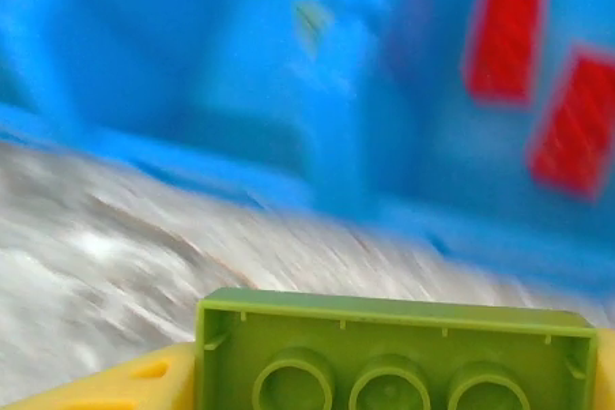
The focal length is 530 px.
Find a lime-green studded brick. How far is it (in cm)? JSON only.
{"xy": [391, 397], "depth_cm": 8.0}
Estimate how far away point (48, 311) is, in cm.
30.1
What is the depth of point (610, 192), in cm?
25.3
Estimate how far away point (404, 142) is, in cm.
24.8
